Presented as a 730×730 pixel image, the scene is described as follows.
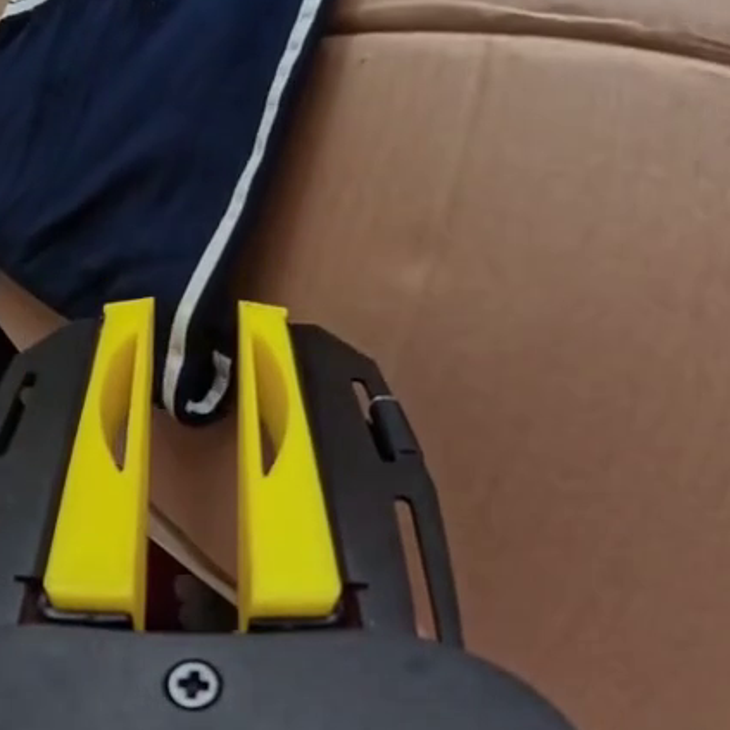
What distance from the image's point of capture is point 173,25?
0.465 metres

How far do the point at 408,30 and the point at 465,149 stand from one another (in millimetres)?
129

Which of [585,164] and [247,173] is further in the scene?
[247,173]

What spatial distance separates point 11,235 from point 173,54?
0.426 m

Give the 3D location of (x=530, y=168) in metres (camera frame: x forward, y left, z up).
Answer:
(0.331, -0.126, 0.134)

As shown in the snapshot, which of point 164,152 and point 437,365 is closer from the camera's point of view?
point 437,365

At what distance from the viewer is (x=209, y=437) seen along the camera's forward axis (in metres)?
0.472

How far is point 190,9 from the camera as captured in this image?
45.0cm

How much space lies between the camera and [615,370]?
308 mm

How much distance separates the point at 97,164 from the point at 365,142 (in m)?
0.372

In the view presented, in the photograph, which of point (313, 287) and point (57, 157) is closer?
point (313, 287)

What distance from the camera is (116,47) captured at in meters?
0.521

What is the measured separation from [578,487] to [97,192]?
1.948 ft

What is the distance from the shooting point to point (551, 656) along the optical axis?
313mm

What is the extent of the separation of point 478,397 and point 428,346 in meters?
0.053

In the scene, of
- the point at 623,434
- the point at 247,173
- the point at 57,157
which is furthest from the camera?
the point at 57,157

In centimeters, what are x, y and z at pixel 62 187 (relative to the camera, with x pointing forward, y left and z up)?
(55.4, 41.6, 25.4)

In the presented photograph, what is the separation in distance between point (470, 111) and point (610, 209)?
0.130 metres

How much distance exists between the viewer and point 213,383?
0.427m

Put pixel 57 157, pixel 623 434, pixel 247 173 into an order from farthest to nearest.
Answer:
pixel 57 157
pixel 247 173
pixel 623 434

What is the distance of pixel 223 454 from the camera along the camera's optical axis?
1.528 feet

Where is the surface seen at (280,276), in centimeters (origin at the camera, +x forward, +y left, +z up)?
(42.7, 7.5, 7.9)

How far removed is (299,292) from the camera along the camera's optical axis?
1.371 feet
